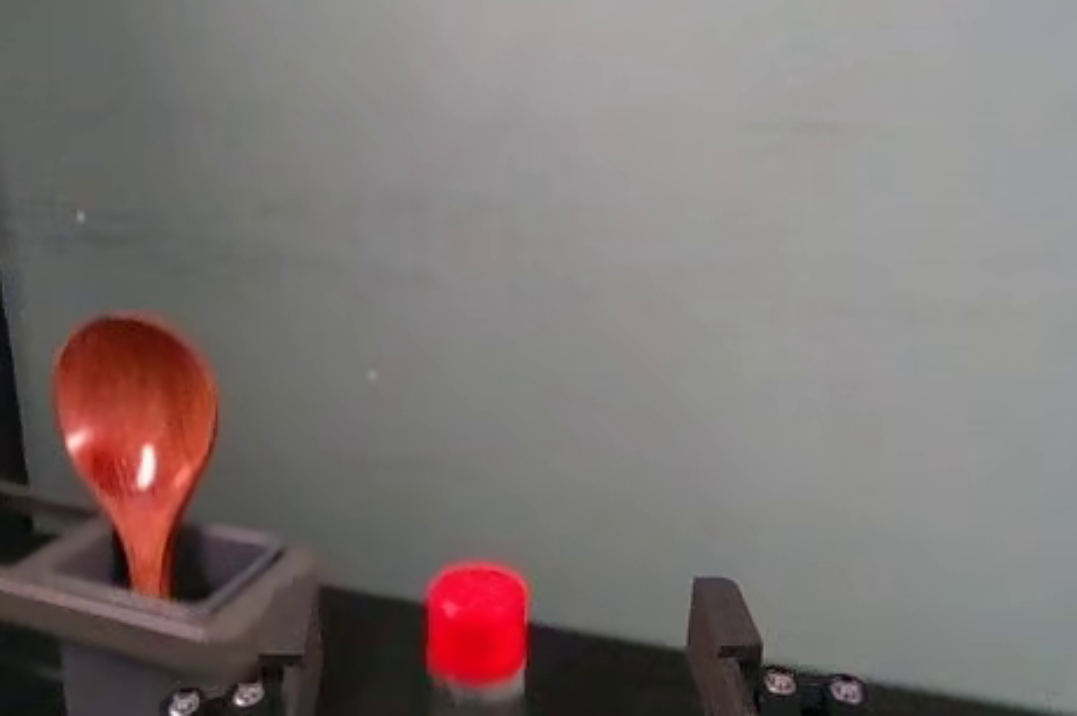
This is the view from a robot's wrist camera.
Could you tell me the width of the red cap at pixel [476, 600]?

28 mm.

